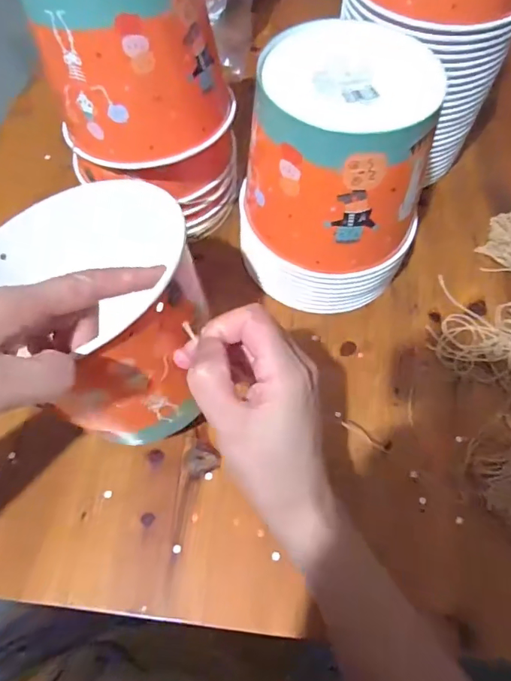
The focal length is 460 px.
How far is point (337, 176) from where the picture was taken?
0.30m

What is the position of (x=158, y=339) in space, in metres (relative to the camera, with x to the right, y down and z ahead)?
(-0.059, -0.001, 0.284)

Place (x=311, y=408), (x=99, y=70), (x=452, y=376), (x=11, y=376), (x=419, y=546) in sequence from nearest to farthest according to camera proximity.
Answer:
(x=11, y=376) → (x=311, y=408) → (x=99, y=70) → (x=419, y=546) → (x=452, y=376)

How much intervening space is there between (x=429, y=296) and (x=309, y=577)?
27.7 centimetres

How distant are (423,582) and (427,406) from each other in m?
0.14

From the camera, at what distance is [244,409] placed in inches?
9.79

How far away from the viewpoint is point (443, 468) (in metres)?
0.38

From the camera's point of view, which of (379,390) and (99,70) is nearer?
(99,70)

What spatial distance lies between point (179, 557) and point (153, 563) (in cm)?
1.9

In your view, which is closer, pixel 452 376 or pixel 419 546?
pixel 419 546

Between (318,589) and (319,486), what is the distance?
14.1 cm

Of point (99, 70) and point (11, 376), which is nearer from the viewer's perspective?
point (11, 376)

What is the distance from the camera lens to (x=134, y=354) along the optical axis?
27.6cm

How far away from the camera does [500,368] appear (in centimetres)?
41.8

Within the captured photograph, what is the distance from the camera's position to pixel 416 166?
0.32 metres

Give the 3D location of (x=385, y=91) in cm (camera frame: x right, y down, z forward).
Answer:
(9.1, -17.6, 30.8)

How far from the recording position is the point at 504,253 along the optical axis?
1.532 feet

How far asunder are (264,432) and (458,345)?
259 mm

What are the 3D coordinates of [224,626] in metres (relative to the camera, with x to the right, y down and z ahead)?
(-0.021, 0.200, 0.344)

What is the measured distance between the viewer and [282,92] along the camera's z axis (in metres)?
0.30

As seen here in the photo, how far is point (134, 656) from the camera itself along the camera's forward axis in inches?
13.44

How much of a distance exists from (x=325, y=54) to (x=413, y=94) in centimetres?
7.5

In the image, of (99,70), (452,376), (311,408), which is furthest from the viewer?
(452,376)
